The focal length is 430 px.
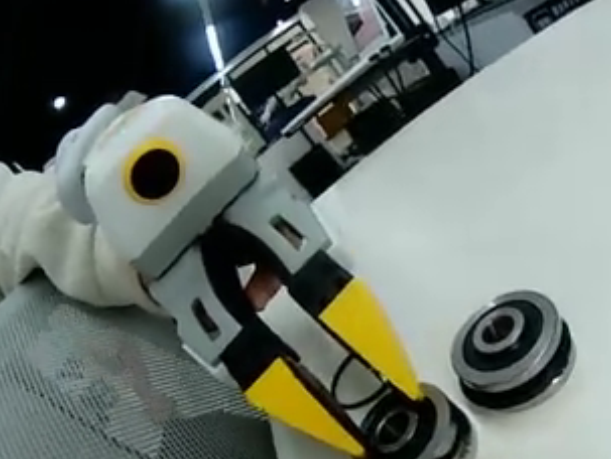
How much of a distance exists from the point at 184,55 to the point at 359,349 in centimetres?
503.9

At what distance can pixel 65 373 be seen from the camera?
0.23 metres

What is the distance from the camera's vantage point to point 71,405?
209mm

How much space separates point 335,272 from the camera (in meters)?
0.16

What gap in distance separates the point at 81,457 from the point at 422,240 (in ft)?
0.81

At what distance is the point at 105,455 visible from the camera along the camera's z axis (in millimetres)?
190

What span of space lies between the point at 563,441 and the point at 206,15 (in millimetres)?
4616

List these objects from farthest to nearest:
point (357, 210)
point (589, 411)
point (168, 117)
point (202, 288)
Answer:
point (357, 210) → point (202, 288) → point (168, 117) → point (589, 411)

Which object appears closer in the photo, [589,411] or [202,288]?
[589,411]

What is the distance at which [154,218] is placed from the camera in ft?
0.51

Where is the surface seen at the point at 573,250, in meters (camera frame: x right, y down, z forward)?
(0.116, 0.008, 0.160)

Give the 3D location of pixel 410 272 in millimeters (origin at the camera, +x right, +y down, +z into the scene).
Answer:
(63, 26, 250)

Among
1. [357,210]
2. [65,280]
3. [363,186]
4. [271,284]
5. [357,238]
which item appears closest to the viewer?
[271,284]

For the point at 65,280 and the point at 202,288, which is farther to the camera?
the point at 65,280

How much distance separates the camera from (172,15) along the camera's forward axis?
12.331ft

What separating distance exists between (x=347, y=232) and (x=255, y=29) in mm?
5031

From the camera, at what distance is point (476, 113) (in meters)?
0.43

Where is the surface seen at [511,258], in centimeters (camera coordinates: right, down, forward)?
(9.9, 1.3, 19.0)

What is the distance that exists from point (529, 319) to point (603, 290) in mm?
38

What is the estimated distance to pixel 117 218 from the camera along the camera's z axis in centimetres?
15.3

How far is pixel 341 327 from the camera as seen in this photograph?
0.482 feet

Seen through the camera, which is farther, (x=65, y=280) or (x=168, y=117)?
(x=65, y=280)

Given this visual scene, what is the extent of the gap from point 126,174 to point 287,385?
9.7 cm
